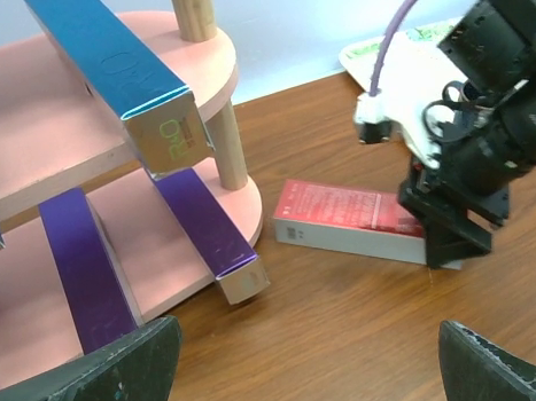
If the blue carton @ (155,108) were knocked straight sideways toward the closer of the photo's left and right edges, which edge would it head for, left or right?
left
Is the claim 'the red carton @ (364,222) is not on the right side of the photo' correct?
no
